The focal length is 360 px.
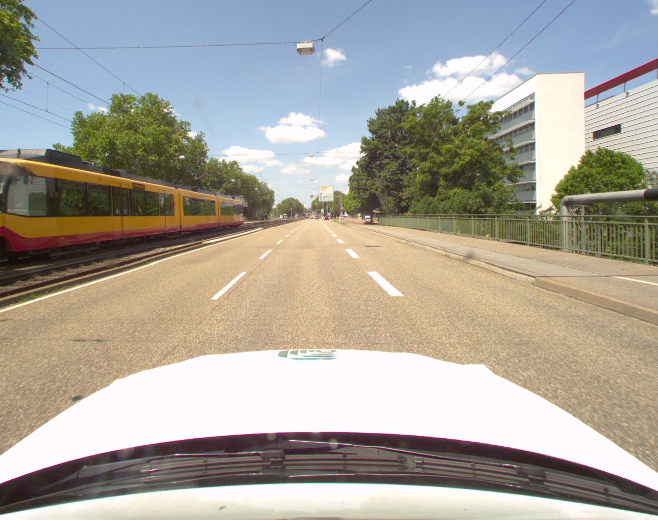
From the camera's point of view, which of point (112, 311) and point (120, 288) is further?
point (120, 288)

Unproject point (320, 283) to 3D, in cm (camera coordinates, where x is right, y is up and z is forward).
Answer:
(-22, -50, 808)

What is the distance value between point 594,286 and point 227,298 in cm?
672

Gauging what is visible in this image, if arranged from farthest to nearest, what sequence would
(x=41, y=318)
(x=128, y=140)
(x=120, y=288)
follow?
(x=128, y=140)
(x=120, y=288)
(x=41, y=318)

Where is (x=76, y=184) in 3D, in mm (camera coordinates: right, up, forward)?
(-9567, 2786, 12696)

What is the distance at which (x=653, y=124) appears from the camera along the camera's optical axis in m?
59.4

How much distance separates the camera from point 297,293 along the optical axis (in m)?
6.99

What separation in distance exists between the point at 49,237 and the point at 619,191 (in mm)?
39557

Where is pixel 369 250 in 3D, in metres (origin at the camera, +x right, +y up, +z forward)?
(1.63, 0.44, 15.22)

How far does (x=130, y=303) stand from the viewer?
6227 millimetres

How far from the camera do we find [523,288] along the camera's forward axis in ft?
25.1

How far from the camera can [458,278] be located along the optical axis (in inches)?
345

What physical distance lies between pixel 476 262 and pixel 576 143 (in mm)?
64573

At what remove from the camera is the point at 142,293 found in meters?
7.01

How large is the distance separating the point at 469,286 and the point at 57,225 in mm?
13117

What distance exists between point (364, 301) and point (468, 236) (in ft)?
50.1

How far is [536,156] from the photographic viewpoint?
61967 millimetres

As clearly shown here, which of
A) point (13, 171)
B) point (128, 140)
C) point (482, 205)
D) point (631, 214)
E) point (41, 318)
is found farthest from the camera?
point (128, 140)

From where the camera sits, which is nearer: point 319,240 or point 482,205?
point 319,240

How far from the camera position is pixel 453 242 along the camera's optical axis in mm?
16335

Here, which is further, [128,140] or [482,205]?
[128,140]

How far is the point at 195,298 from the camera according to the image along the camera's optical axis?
6.56 m

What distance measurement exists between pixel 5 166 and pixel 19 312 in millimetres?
9011
